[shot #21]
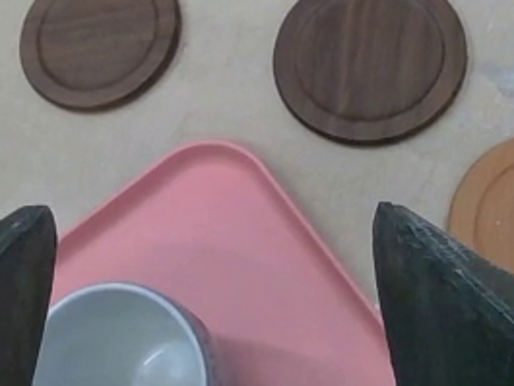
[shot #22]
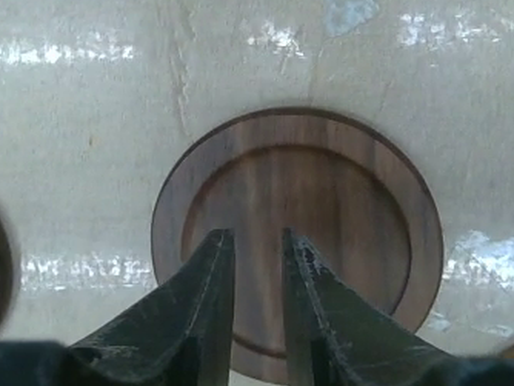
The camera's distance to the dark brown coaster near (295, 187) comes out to 184 mm.
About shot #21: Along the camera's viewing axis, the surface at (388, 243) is 140 mm out.
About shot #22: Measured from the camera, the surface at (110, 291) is 205 mm away.
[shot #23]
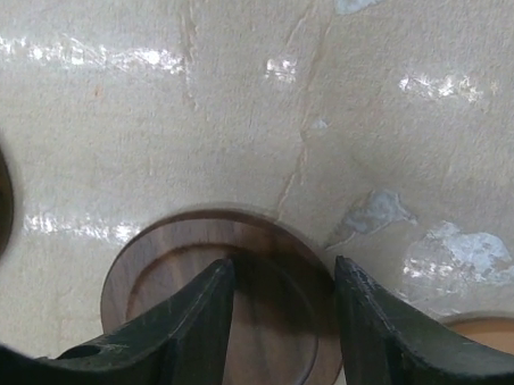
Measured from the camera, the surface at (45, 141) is 158 mm away.
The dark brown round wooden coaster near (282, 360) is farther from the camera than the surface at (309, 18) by 22 mm.
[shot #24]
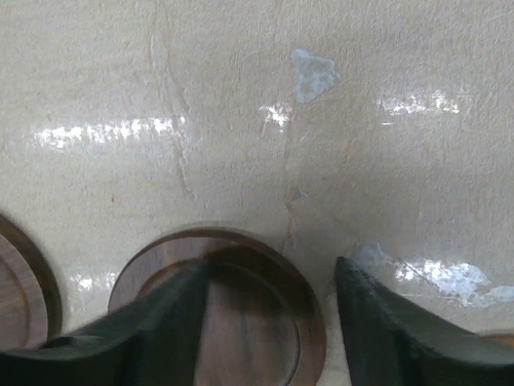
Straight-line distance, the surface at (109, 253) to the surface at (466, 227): 138 mm.
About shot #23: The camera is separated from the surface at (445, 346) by 72 mm.
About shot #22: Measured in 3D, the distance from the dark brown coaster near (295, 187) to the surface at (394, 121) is 35 mm.
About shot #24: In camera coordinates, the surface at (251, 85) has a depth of 144 mm.
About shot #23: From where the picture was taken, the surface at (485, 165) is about 135 mm away.
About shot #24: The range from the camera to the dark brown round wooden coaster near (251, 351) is 156 mm.
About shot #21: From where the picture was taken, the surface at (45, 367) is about 270 mm away.
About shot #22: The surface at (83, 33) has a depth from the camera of 183 mm.
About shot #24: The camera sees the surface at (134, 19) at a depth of 146 mm.
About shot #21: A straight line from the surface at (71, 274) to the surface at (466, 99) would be 201 mm long.
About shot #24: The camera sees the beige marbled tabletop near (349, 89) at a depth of 138 mm.
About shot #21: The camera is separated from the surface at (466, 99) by 348 mm.
